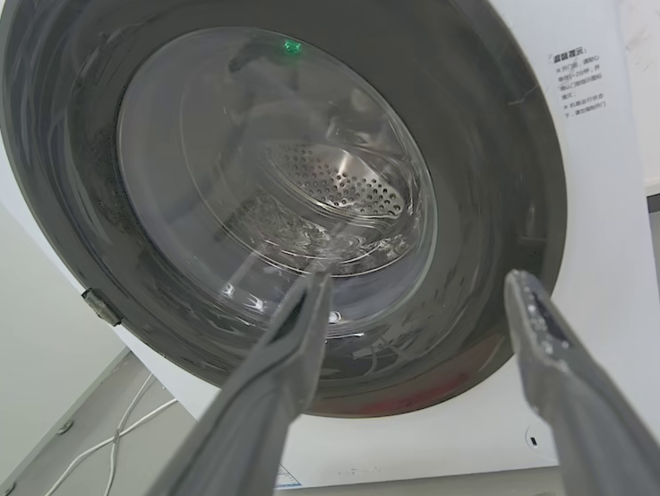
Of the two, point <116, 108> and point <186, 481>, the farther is point <116, 108>.
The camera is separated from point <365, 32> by 11.5 inches.
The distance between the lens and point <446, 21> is 10.2 inches.
